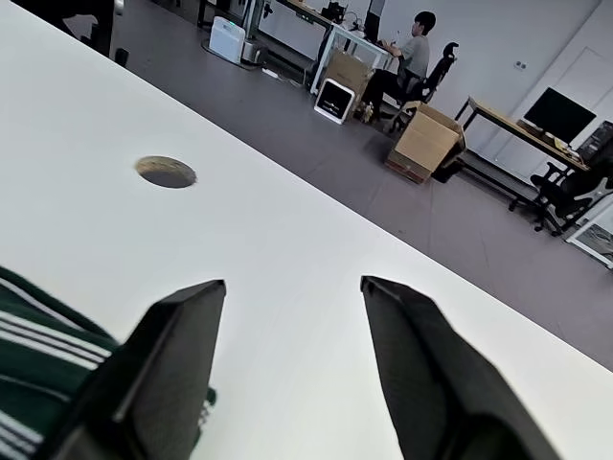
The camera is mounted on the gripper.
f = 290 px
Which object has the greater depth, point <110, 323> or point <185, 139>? Point <185, 139> sits farther back.
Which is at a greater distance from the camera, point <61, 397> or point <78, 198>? Looks like point <78, 198>.
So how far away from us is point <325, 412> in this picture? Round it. I'd say 0.20 m.
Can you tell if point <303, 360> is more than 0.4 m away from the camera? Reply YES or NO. NO
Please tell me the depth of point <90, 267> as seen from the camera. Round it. 0.21 m, roughly.
